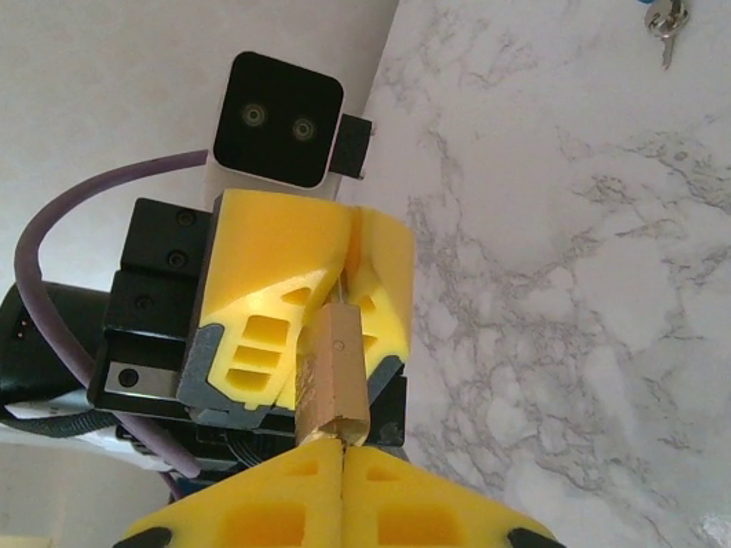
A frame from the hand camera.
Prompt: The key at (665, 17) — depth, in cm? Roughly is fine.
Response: 24 cm

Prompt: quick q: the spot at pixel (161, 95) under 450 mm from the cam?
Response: no

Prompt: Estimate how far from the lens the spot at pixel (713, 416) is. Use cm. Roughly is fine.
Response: 19 cm

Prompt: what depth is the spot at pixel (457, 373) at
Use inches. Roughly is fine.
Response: 14 in

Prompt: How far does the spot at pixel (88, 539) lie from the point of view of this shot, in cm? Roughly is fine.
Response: 187 cm

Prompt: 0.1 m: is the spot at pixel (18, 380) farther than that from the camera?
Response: yes

